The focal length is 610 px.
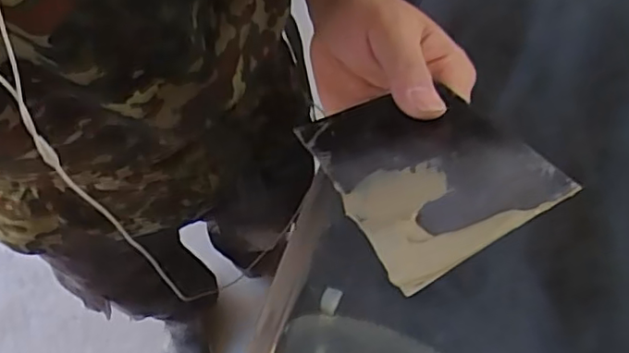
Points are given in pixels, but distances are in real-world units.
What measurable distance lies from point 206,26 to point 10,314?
1.15 m

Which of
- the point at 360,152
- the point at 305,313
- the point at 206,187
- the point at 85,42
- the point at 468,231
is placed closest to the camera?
the point at 468,231

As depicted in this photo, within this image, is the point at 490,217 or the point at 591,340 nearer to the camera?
the point at 490,217

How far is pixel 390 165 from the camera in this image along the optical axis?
271 mm

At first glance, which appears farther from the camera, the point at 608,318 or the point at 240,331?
the point at 240,331

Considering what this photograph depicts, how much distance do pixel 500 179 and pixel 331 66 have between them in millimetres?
144

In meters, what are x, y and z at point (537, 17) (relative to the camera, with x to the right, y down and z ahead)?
(0.166, -0.119, 0.452)

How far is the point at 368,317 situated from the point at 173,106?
19.5 centimetres

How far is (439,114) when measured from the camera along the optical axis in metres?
0.28

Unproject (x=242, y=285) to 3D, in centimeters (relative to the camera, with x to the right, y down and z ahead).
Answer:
(-15.0, 22.7, 126.9)

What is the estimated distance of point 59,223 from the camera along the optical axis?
1.962 feet

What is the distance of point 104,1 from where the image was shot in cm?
31.7

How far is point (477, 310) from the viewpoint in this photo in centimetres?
36.2

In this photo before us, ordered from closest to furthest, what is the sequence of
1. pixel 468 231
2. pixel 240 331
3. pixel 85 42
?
pixel 468 231 → pixel 85 42 → pixel 240 331

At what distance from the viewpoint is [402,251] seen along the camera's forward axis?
0.23 meters

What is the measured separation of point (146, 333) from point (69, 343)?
0.16 metres

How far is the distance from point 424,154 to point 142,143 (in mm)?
299

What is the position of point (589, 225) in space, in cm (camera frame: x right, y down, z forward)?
(16.9, 3.0, 37.3)

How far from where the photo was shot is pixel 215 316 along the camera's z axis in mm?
1288

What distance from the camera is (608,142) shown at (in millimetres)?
396

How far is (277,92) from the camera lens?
612 mm

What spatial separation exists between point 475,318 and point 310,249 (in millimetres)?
109

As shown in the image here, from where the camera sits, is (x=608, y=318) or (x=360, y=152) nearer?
(x=360, y=152)
